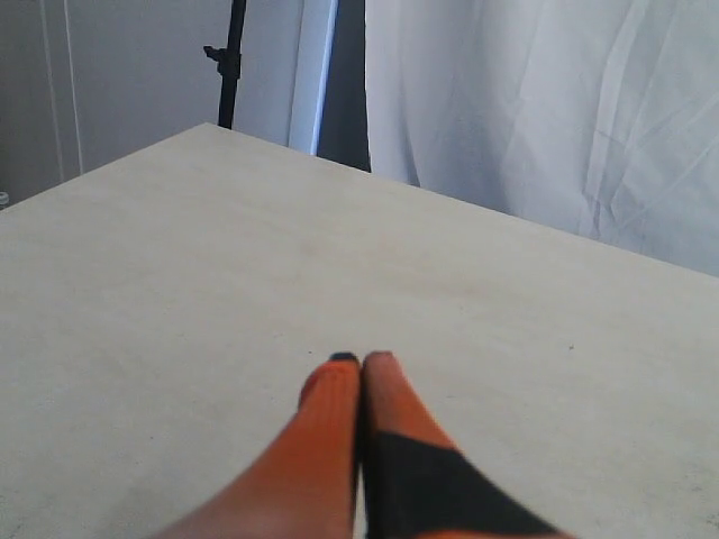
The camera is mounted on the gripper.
(1) Give the depth of the surface at (684,291) relative to the camera.
Solution: About 56 cm.
(2) Can you tell how far the surface at (170,339) is from the camera?
Solution: About 36 cm.
(3) Depth estimate for the surface at (566,240), please.
Solution: About 61 cm.
(4) How far is the surface at (615,508) to the surface at (452,285)?
Solution: About 21 cm.
